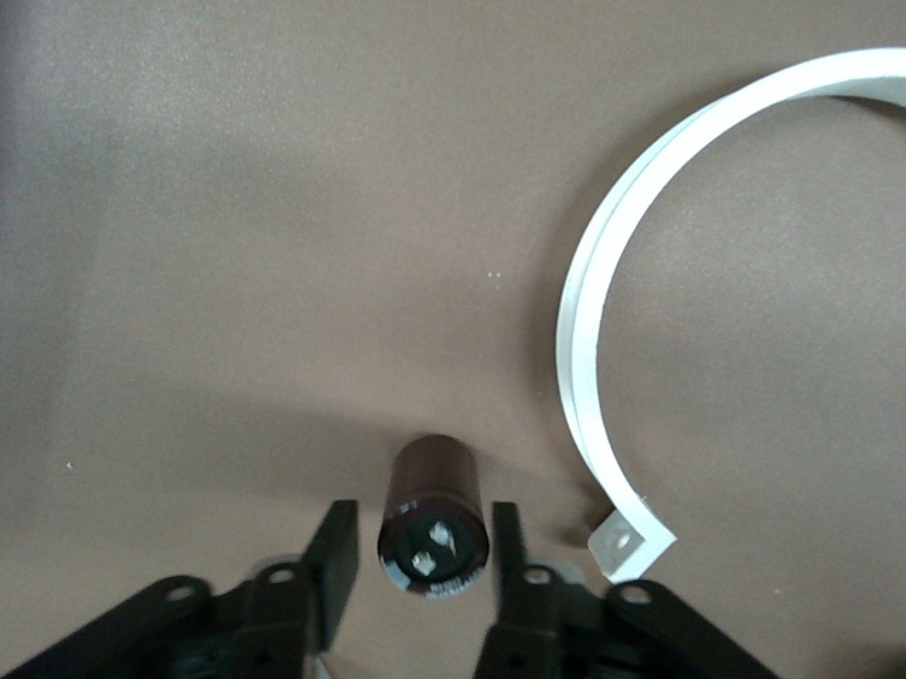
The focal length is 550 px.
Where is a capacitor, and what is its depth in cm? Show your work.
Pixel: (432, 541)
Edges: (384, 516), (482, 516)
Size in pixels = 482 − 384 = 98 px
True size ≈ 2.6 cm
Distance from the camera = focal length × true size ÷ size in pixels = 550 × 2.6 ÷ 98 = 14.6 cm
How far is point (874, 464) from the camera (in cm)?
19.3
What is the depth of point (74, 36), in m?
0.160
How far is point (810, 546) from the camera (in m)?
0.200
